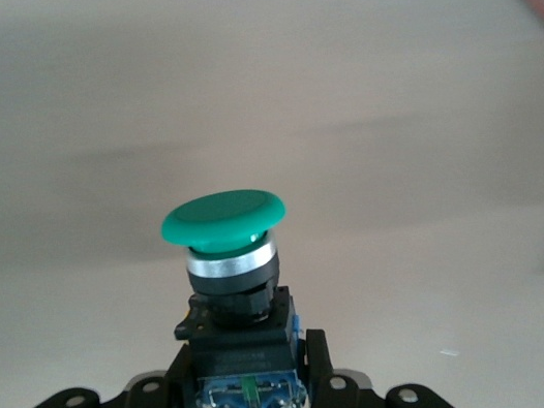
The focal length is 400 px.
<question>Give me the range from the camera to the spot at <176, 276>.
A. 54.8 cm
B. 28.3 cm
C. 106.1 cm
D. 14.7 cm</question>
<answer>B</answer>
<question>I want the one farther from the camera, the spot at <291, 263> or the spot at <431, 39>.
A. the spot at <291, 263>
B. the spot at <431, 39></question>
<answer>A</answer>
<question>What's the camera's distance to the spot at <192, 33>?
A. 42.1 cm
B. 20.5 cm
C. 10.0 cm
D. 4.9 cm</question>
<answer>B</answer>
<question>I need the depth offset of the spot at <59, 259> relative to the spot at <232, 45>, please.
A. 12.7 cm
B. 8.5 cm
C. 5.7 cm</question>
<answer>C</answer>
